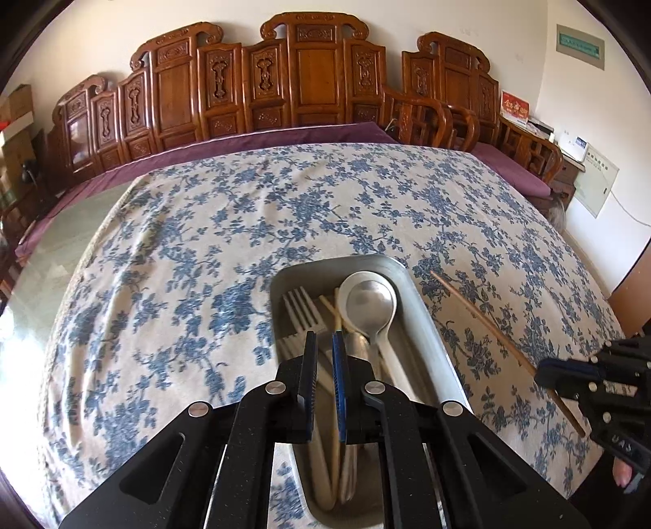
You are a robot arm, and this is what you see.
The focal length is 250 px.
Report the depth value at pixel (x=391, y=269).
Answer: Roughly 23.1cm.
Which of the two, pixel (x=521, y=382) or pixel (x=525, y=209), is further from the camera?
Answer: Pixel (x=525, y=209).
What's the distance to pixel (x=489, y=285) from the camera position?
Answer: Roughly 27.7cm.
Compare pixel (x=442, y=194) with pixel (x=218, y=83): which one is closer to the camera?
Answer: Pixel (x=442, y=194).
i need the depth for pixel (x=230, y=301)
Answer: Roughly 25.3cm.
